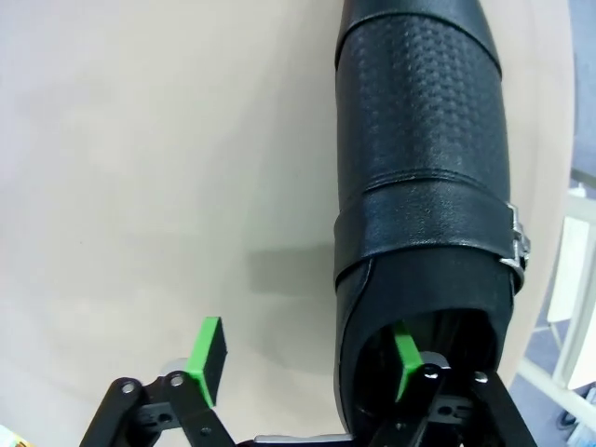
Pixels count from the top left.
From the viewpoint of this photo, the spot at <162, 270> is 20.7 centimeters away.
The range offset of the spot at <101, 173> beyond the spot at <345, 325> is 8.5 centimeters.
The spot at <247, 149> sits 18.0 centimeters from the camera.
